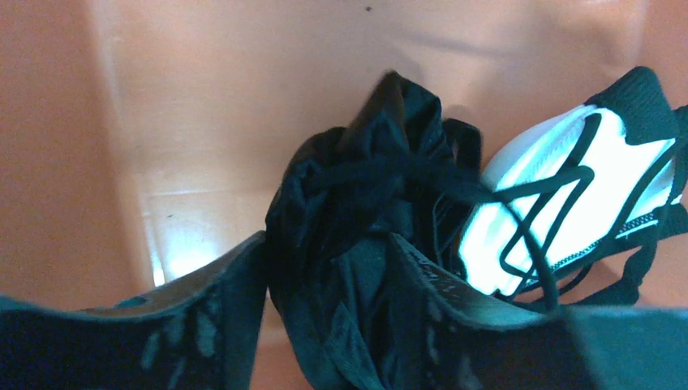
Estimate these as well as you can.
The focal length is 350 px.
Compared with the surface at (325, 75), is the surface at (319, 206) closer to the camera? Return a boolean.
true
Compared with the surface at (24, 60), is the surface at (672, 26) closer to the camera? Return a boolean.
false
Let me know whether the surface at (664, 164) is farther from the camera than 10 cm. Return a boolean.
true
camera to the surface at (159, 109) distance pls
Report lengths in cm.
16.7
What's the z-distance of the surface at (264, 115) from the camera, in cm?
18.1
